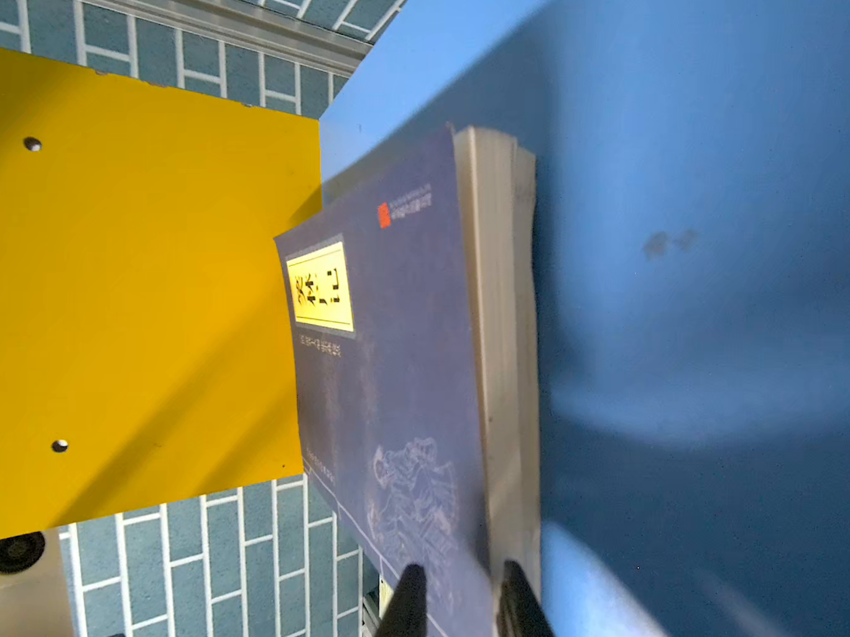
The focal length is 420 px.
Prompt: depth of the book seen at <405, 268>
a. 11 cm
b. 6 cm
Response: a.

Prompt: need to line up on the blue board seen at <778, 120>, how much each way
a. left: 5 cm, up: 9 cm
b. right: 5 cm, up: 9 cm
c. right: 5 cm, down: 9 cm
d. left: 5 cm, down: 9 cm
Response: b.

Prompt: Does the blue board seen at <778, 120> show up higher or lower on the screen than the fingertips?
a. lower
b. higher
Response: b.

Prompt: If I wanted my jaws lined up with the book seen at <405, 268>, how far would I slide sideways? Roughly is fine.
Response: left: 1 cm

